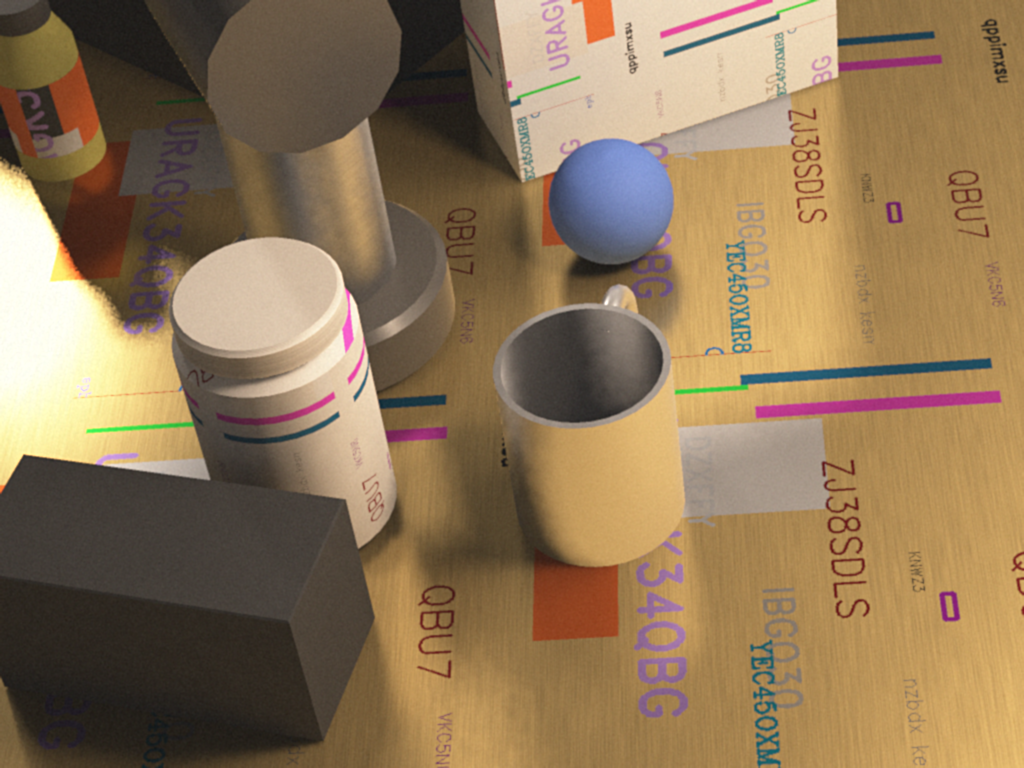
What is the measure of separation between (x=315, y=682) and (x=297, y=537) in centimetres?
5.5

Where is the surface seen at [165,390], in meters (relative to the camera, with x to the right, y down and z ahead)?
(-0.155, 0.003, 1.052)

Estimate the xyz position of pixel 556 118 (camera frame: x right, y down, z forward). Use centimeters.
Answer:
(2.1, -12.5, 110.8)

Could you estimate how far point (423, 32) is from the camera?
3.912 ft

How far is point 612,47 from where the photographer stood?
1.092 m

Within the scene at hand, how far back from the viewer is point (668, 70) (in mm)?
1113

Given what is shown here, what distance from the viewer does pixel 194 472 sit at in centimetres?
101.3

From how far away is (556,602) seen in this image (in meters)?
0.937

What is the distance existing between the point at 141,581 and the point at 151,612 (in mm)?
12

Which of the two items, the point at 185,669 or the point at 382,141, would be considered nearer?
the point at 185,669

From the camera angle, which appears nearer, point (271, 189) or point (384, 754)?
point (384, 754)

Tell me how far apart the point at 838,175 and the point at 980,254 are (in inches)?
3.37

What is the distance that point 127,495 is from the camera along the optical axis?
2.973 feet

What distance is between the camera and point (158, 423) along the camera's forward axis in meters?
1.037

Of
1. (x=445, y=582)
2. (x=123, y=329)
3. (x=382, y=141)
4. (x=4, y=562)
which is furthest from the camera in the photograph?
(x=382, y=141)

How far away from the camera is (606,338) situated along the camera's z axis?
3.113 feet

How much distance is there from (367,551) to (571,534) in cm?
9.0
